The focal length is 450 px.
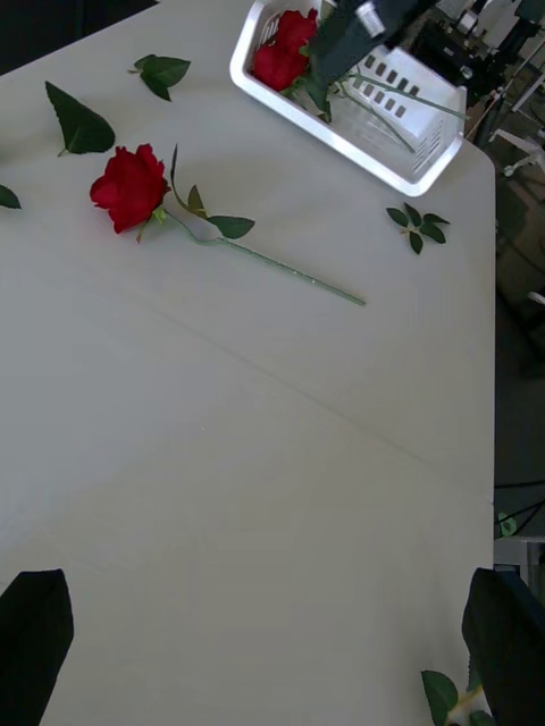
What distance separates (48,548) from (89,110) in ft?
1.577

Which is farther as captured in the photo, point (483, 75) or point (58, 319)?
point (483, 75)

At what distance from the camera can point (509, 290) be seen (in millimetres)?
2312

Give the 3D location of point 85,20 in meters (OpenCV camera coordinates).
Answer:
(-0.818, -1.524, 1.955)

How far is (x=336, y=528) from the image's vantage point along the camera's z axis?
399 mm

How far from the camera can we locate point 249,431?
41.2cm

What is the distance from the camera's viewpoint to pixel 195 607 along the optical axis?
12.68 inches

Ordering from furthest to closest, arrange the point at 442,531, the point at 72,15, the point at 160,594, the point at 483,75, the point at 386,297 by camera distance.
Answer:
the point at 72,15 > the point at 483,75 > the point at 386,297 > the point at 442,531 > the point at 160,594

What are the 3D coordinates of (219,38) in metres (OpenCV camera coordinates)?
(-0.090, -0.580, 0.784)

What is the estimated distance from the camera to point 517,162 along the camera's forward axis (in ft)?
10.476

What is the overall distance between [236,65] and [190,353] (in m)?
0.507

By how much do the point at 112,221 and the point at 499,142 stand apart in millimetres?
3832

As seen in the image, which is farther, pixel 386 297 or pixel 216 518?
pixel 386 297

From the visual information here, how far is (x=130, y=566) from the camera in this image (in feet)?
1.043

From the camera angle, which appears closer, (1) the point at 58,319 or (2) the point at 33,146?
(1) the point at 58,319

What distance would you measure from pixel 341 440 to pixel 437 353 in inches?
8.61

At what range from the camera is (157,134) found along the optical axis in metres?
0.576

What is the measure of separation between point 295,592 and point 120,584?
0.136m

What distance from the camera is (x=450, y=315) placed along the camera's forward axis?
25.08 inches

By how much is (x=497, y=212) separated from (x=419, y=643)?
2.949m

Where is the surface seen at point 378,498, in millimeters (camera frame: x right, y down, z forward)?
(106, 132, 433)

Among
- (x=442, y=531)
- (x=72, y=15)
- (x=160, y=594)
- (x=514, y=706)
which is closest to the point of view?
(x=514, y=706)

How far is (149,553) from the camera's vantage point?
0.328m
